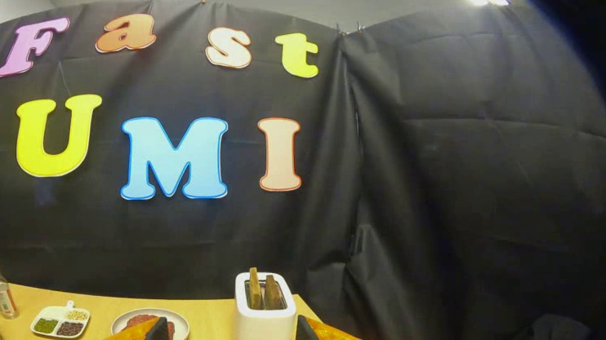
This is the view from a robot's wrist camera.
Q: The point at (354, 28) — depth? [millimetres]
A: About 1224mm.
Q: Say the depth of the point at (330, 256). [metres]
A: About 1.093m.
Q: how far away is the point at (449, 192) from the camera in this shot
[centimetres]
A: About 78.0cm.
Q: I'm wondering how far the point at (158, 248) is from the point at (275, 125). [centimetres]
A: About 69.6cm.
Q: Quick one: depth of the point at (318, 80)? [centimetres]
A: About 118.4cm.
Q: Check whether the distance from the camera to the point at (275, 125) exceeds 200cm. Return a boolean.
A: False
